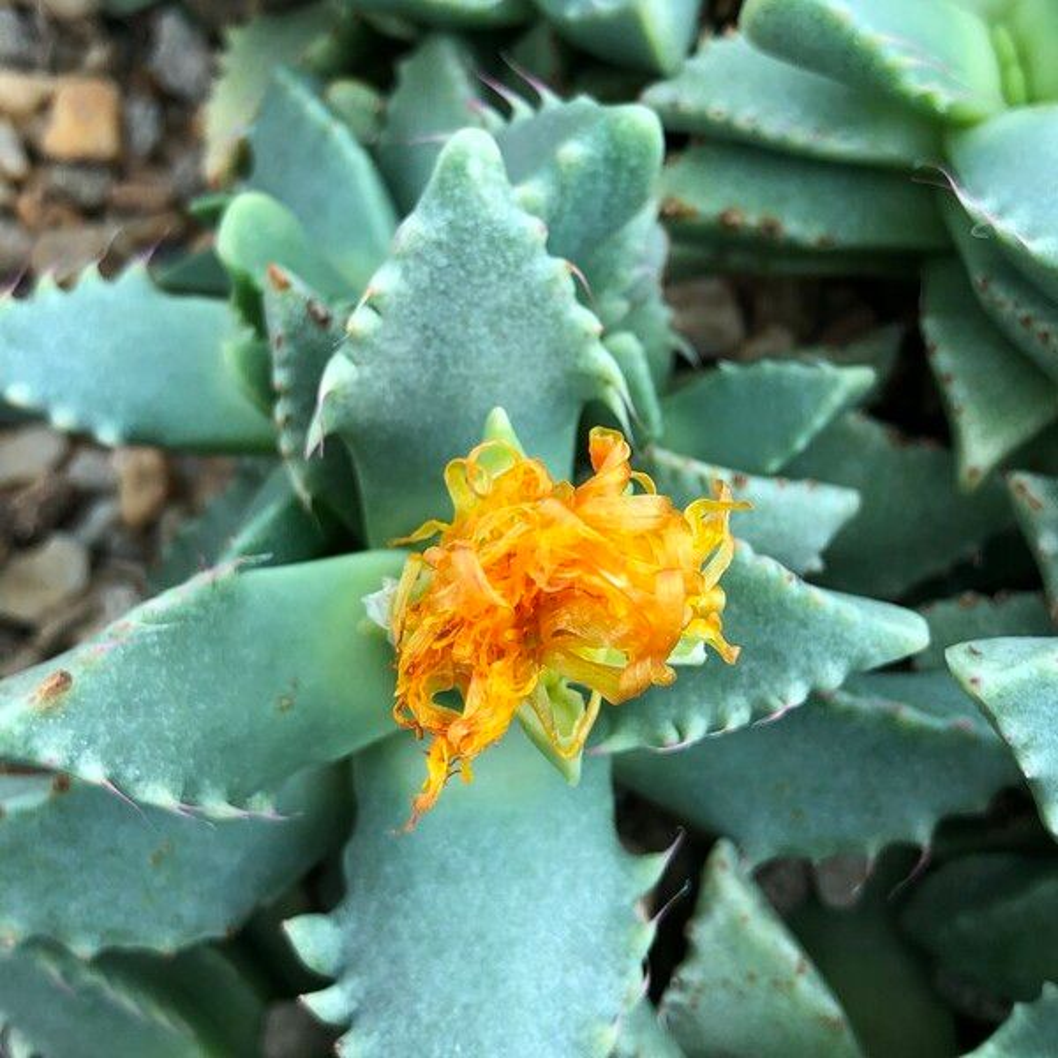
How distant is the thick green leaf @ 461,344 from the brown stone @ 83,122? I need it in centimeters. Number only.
7.8
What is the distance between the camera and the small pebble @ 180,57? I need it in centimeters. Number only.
24.2
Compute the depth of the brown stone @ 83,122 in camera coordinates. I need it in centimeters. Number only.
24.0
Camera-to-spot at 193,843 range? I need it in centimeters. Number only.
18.9
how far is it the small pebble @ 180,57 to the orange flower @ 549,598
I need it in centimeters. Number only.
10.2
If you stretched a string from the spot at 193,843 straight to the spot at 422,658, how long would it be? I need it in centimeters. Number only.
3.4
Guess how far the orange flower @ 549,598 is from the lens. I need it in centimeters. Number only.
16.4
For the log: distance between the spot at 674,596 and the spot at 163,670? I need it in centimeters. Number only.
3.9
